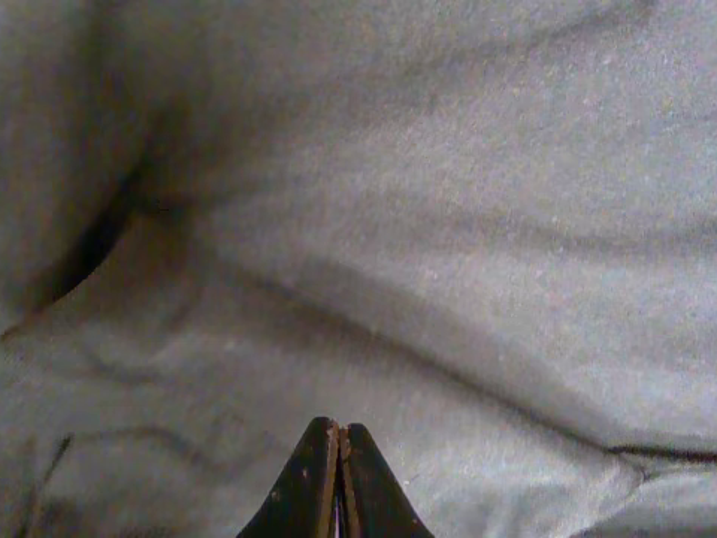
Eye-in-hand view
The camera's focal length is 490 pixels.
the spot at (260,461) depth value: 16 centimetres
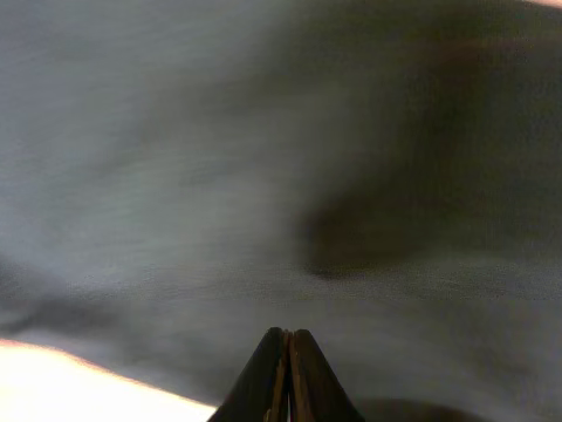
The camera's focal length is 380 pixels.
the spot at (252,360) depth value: 7 centimetres
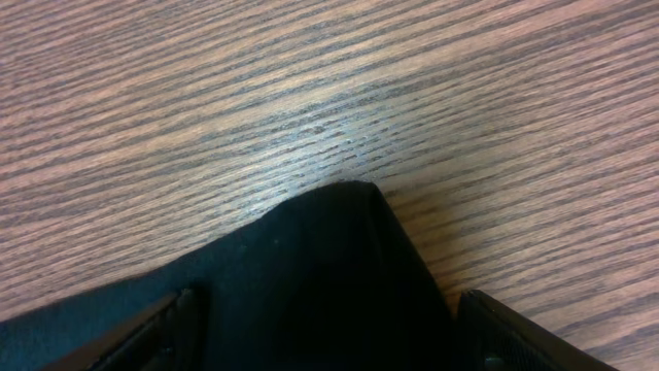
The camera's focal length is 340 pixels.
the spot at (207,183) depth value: 11 centimetres
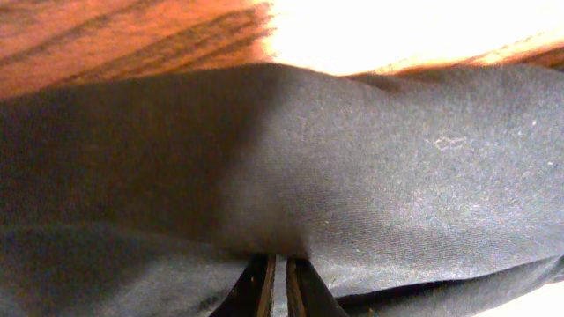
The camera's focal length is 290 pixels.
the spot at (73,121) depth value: 8 centimetres
